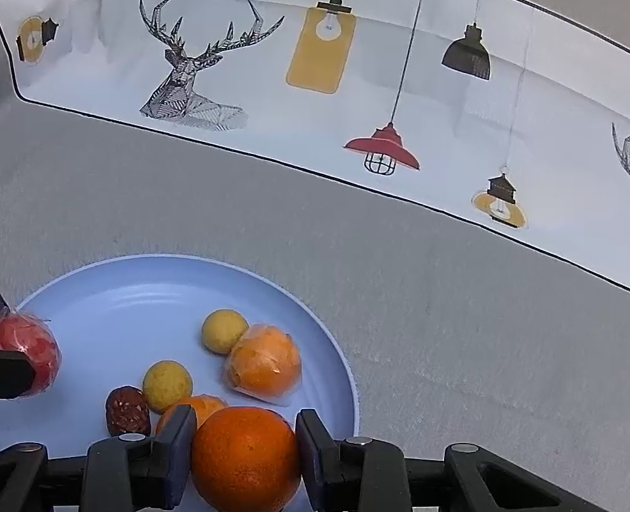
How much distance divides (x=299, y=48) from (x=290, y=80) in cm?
4.4

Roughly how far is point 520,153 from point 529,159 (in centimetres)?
1.3

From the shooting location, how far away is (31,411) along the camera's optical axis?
0.687ft

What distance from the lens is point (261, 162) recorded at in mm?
463

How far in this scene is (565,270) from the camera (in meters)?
0.434

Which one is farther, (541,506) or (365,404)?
(365,404)

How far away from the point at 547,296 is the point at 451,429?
193 mm

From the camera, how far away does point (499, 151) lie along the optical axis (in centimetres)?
50.9

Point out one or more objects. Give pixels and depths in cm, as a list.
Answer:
- blue plate [98, 287]: 27.4 cm

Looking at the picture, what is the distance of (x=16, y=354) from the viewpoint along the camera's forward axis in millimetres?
138

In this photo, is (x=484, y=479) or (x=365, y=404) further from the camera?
(x=365, y=404)

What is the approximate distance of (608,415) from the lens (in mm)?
300

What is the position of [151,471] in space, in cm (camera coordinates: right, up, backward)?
(-3.5, -4.6, -9.2)

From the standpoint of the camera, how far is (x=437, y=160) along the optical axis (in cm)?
50.8

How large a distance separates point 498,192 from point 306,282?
0.897ft

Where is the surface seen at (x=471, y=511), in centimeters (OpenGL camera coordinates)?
(2.7, -4.1, -6.8)

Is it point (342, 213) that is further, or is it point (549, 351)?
point (342, 213)

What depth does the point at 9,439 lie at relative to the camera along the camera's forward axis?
190 mm
